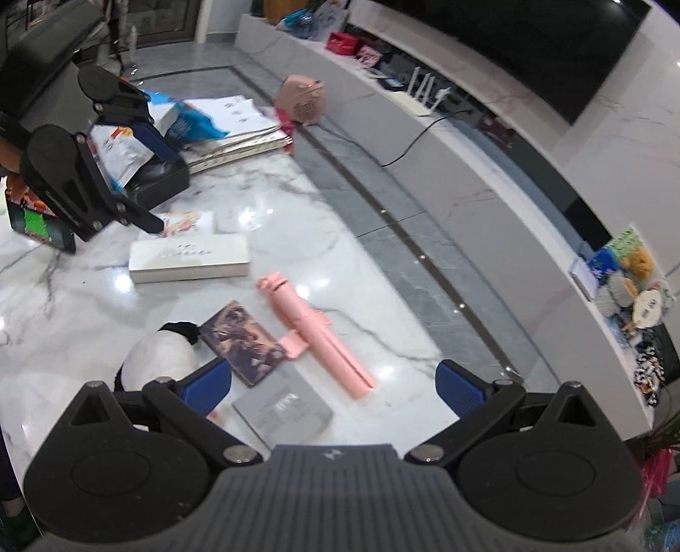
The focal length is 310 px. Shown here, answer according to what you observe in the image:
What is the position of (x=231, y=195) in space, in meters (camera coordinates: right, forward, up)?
(-0.165, 0.480, 0.145)

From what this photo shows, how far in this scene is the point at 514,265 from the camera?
108.3 centimetres

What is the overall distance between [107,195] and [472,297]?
3.872 feet

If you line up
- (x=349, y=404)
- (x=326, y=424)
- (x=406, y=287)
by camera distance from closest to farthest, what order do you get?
(x=326, y=424) → (x=349, y=404) → (x=406, y=287)

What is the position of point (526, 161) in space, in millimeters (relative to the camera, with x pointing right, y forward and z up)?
(1202, 1623, 783)

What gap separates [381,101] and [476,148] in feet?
1.532

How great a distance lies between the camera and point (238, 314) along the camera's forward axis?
35.0 centimetres

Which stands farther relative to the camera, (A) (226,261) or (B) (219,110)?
(B) (219,110)

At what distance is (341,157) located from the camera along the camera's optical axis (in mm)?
1349

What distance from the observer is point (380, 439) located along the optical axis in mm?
348

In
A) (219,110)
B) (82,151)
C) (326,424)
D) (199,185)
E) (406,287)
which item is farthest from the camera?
(406,287)

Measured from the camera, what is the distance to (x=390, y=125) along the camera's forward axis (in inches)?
49.86

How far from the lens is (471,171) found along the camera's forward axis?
1.080 metres

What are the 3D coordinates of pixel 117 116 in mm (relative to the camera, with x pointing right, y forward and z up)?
(-176, 186, 138)

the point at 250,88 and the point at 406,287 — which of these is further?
the point at 250,88

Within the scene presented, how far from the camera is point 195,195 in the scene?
17.86 inches

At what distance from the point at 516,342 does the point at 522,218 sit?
1.565 feet

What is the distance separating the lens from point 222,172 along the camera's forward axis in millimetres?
499

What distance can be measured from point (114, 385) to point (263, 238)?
28.7cm

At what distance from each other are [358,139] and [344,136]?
82 mm

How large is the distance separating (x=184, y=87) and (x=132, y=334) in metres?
1.689

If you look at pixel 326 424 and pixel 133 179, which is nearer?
pixel 326 424

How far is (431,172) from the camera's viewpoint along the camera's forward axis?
47.90 inches
